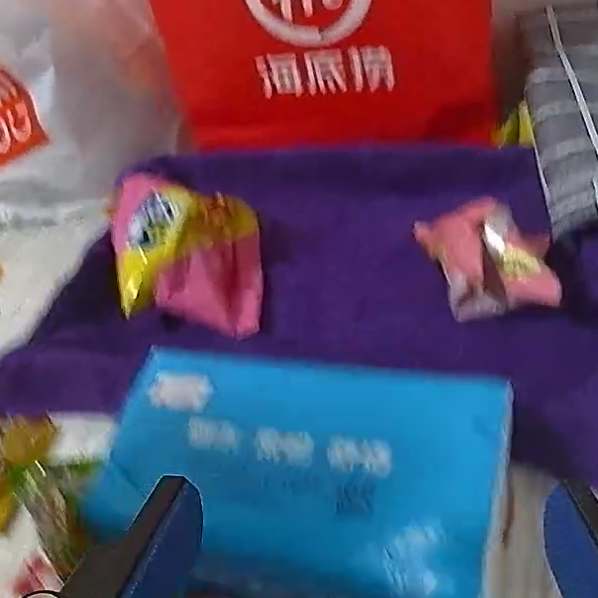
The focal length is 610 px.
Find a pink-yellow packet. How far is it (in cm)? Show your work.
Location: (189, 250)
Edges: (177, 317), (200, 194)
Apparent size = sqrt((200 - 177)^2 + (317 - 194)^2) = 125 px
Real size ≈ 7.2 cm
Depth = focal length * real size / apparent size = 610 * 7.2 / 125 = 35.1 cm
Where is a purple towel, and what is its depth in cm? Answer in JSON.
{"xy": [362, 270], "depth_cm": 36.4}
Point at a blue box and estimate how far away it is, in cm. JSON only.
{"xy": [313, 488], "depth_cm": 20.1}
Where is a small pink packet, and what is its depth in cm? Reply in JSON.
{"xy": [491, 255], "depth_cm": 28.8}
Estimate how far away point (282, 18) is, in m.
0.36
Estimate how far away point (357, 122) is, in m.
0.41
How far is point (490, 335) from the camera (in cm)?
31.4
